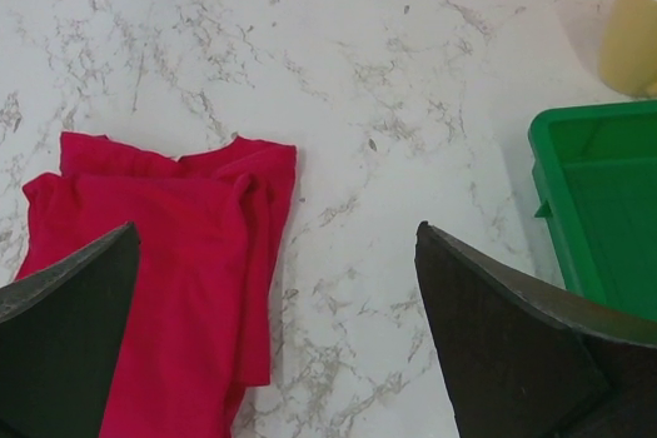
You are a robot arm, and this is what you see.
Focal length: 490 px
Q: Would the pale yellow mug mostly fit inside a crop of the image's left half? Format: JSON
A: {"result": "no"}
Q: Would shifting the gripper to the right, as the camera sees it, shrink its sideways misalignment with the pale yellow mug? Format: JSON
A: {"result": "yes"}
